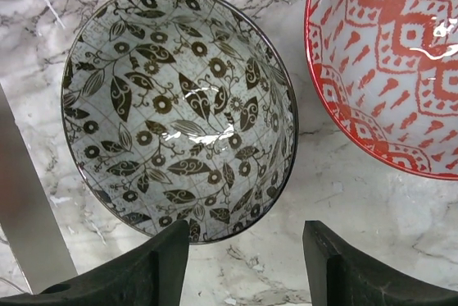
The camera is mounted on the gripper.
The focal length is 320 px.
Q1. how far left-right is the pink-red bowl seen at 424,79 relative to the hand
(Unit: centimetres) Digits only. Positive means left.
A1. -8.8

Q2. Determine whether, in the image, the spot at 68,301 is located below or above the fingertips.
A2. below

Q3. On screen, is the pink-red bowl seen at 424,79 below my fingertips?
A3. no

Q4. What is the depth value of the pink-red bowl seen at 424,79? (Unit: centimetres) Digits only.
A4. 15.7

